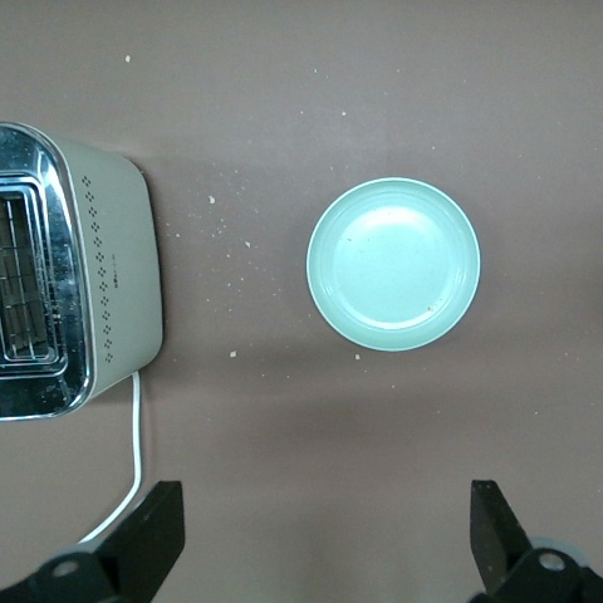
[INFO] finger alignment to the toaster @ column 55, row 210: Left: 0.23 meters, then up: 0.12 meters.
[INFO] axial distance tip to the toaster @ column 55, row 210: 0.23 meters.
